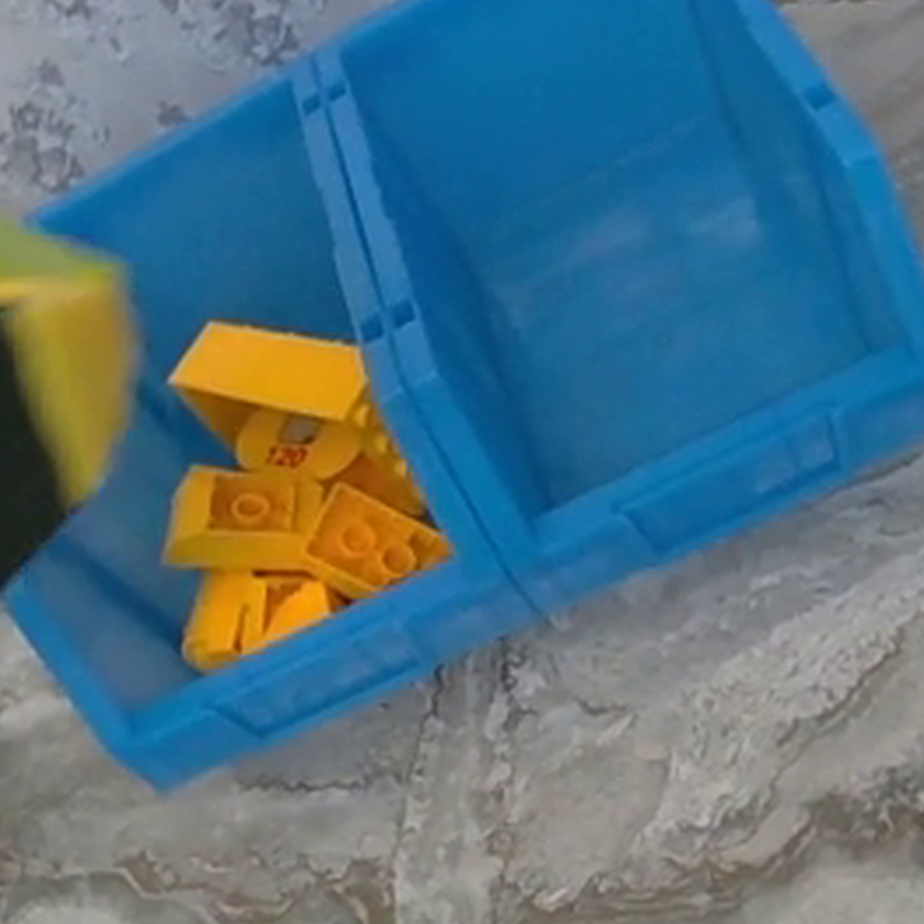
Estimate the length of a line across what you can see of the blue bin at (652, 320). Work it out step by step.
Physical size ≈ 15.5 cm
Edge pixels: (393, 377), (851, 112)
Size in the image = √((851 − 393)² + (377 − 112)²) = 529 px
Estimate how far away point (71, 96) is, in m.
0.608
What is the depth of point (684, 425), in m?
0.506
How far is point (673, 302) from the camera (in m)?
0.539
